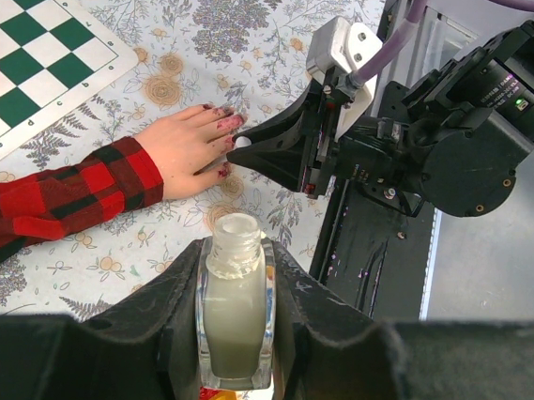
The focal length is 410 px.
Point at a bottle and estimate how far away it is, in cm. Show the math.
Position in the image: (236, 278)
Edges: (235, 213), (235, 389)
Apparent size = 389 - 213 = 176 px
True size ~ 5.1 cm
Depth = focal length * true size / apparent size = 410 * 5.1 / 176 = 11.9 cm
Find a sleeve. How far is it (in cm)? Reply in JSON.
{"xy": [29, 210], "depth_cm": 33.6}
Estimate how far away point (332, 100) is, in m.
0.29
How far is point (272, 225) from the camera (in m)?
0.45
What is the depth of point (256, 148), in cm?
37.3
